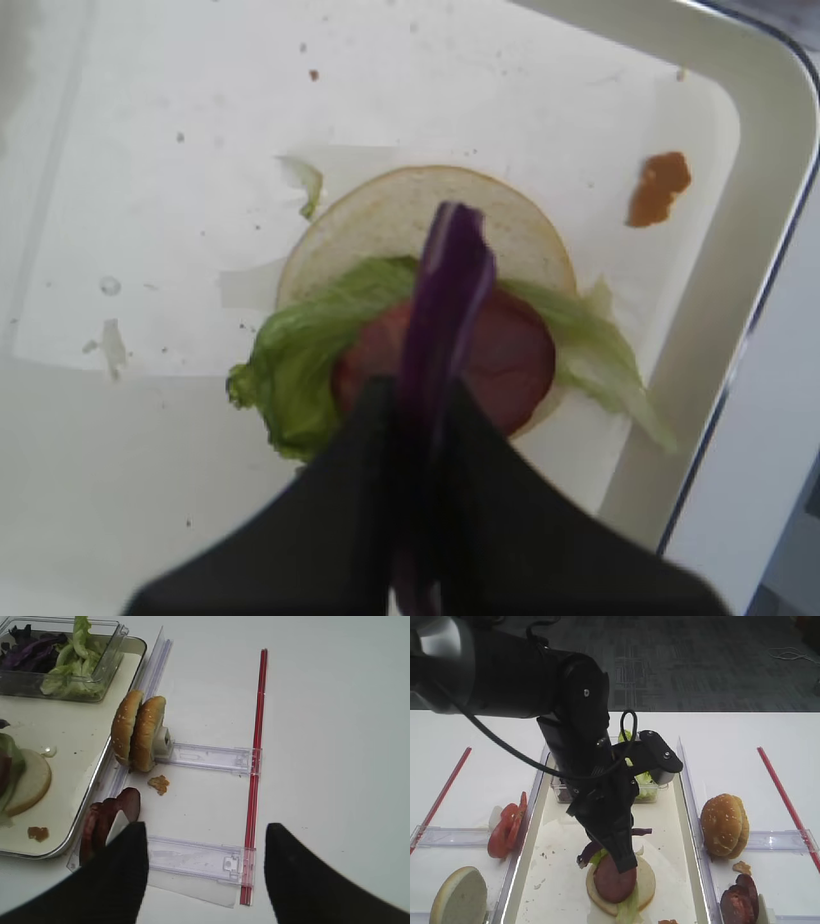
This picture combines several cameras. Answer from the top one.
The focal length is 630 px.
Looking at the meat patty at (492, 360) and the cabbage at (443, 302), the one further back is the meat patty.
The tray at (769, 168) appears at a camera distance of 19 cm.
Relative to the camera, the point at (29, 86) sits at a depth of 18 cm.
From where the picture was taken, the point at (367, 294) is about 16 cm away.
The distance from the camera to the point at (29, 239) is 18 cm.
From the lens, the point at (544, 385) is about 18 cm away.
